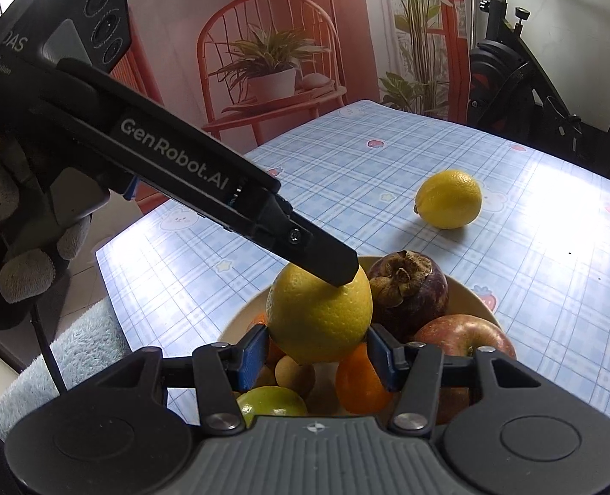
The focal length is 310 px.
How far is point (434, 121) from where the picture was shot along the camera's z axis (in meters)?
0.49

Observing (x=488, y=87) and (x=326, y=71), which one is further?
(x=488, y=87)

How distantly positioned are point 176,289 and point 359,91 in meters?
0.88

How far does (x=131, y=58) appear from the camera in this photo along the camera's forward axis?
673 millimetres

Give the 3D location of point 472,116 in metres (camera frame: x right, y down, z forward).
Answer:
(0.684, -0.544, 1.115)

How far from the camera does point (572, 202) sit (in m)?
0.27

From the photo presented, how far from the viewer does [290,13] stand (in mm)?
723

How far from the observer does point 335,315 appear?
0.417ft

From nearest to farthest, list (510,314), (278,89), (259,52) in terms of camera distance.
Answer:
(510,314), (259,52), (278,89)

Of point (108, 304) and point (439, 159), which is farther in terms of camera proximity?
point (439, 159)

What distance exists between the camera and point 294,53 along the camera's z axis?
0.80m

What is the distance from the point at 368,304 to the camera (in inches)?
5.35

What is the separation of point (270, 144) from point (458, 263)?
0.38 m

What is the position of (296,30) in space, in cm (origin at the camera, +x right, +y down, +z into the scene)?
(-2.8, -61.3, 76.1)

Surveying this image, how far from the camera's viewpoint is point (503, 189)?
1.033 ft

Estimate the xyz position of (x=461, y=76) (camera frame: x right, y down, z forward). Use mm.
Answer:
(565, -628, 953)

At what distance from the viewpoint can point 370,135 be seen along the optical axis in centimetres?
47.6

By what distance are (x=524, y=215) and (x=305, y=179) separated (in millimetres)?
267

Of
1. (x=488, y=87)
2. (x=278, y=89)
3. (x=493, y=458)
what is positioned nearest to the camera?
(x=493, y=458)

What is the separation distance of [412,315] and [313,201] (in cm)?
21.7

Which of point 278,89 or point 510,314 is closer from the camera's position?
point 510,314

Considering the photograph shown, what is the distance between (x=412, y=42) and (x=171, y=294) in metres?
1.03

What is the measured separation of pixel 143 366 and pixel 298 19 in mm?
947
